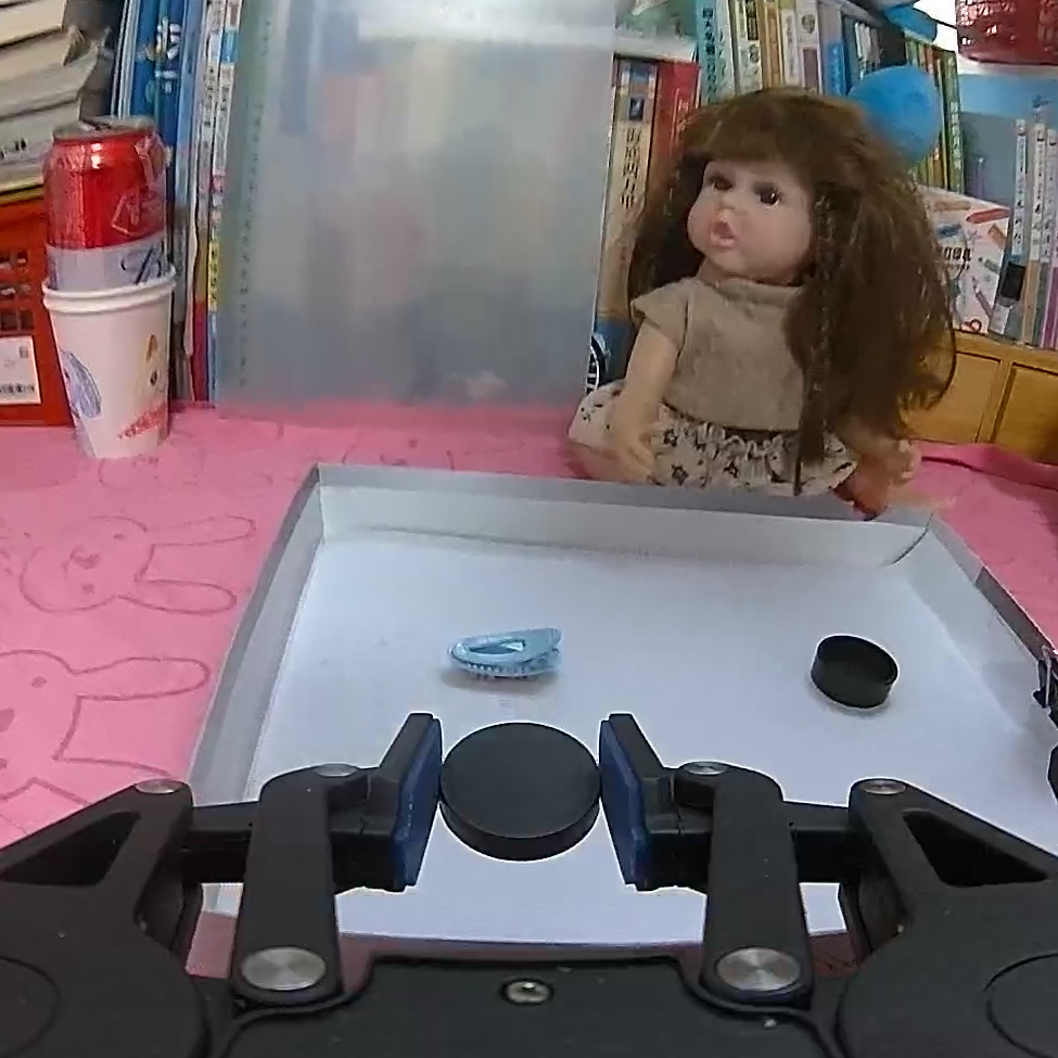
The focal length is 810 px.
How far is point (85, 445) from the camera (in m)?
0.410
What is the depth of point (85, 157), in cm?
31.8
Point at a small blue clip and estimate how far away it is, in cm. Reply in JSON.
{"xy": [506, 655], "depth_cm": 27.9}
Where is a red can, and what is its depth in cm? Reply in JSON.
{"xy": [105, 193], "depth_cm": 33.1}
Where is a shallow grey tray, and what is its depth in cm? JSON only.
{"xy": [254, 615], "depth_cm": 25.3}
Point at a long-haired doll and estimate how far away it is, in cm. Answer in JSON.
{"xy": [759, 322], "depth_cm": 40.2}
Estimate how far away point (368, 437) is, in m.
0.458
